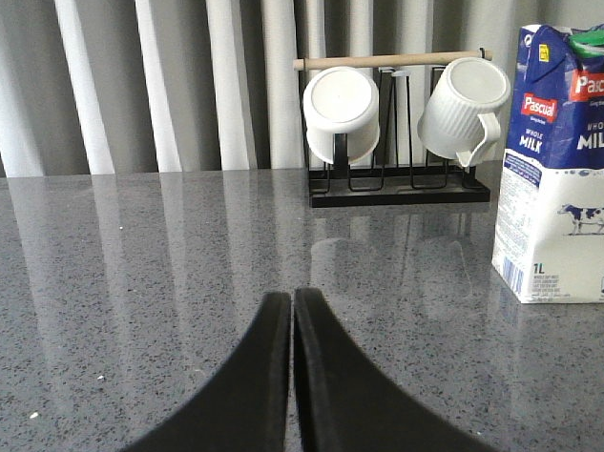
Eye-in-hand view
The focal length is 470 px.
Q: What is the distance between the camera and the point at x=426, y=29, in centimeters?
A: About 68 centimeters from the camera.
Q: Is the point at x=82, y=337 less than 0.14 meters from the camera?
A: no
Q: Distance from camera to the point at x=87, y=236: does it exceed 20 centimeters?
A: yes
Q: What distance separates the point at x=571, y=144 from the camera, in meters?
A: Close to 0.31 meters.
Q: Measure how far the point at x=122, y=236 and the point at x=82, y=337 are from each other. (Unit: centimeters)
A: Somewhere around 19 centimeters.
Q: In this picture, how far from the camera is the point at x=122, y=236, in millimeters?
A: Roughly 521 millimeters from the viewpoint.
